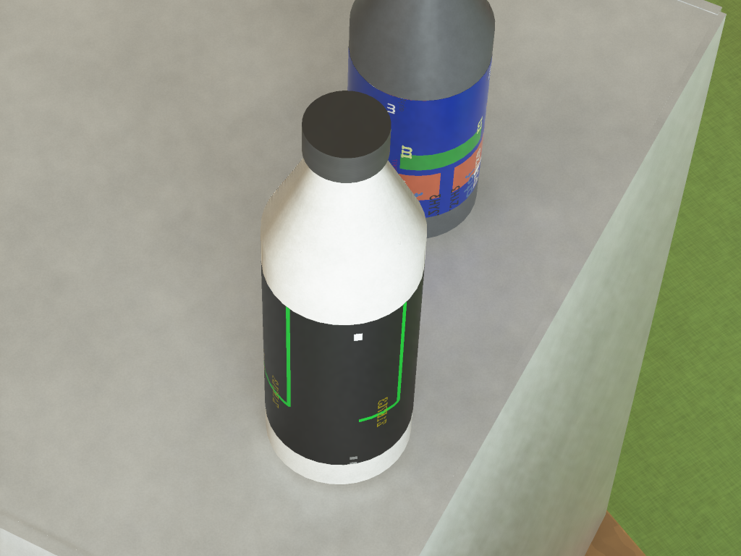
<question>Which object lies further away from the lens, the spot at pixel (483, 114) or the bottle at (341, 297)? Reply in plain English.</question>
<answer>The spot at pixel (483, 114) is farther.</answer>
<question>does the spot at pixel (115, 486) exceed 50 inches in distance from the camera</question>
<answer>no</answer>
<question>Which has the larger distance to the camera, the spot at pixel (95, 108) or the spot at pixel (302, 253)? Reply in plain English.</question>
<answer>That's the spot at pixel (95, 108).</answer>
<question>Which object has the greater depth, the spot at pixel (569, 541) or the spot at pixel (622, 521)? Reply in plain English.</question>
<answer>The spot at pixel (622, 521) is further.</answer>
